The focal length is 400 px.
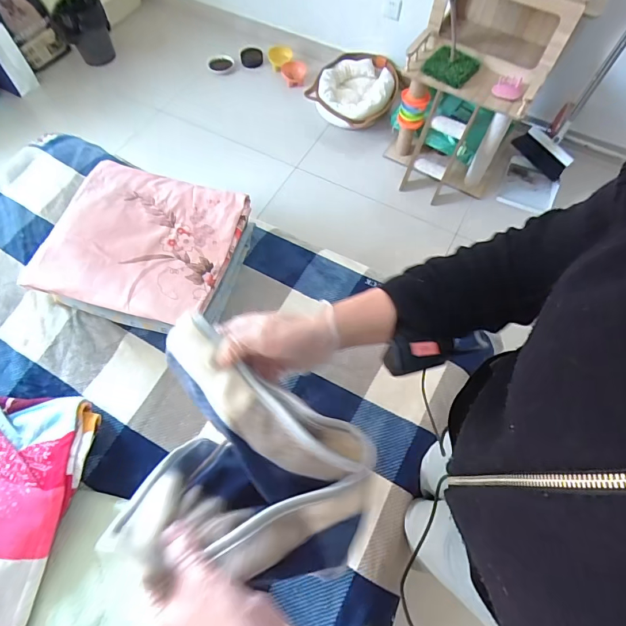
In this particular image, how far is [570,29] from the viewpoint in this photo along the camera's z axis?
132.2 cm

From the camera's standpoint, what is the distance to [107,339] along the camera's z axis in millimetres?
962

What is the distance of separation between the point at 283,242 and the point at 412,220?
34.12 inches

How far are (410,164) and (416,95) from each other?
28.1 centimetres

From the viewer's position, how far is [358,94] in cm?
183.5

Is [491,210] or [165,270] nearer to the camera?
[165,270]

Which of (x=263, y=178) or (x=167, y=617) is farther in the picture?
(x=263, y=178)

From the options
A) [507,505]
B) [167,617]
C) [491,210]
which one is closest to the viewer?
[507,505]

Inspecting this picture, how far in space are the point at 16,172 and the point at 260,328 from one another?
1177 millimetres

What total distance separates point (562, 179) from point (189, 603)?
194.3 centimetres

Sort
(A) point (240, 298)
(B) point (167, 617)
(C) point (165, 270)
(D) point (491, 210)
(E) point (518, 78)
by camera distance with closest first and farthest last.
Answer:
(B) point (167, 617), (C) point (165, 270), (A) point (240, 298), (E) point (518, 78), (D) point (491, 210)

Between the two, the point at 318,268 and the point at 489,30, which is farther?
the point at 489,30

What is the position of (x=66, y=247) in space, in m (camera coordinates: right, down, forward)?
(-0.552, -0.146, 0.906)

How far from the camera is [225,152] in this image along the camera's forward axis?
1.870 metres

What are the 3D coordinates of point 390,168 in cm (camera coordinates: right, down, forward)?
(34.0, -63.1, 176.6)

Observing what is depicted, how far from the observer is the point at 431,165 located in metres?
1.673

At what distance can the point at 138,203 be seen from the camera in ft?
3.219

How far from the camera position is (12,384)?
2.984 feet

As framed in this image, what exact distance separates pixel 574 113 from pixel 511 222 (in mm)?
447

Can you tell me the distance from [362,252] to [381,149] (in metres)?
0.458

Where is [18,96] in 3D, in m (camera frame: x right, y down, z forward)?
(-1.330, -0.979, 1.829)

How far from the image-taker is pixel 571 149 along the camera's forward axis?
5.431 ft

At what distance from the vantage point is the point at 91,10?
1743 millimetres
